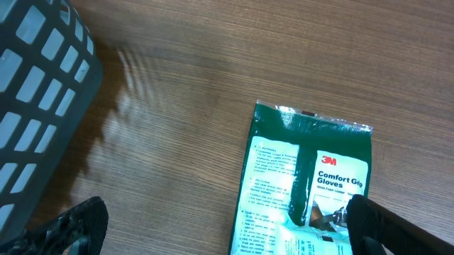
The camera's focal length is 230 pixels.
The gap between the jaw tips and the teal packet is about 174 mm.
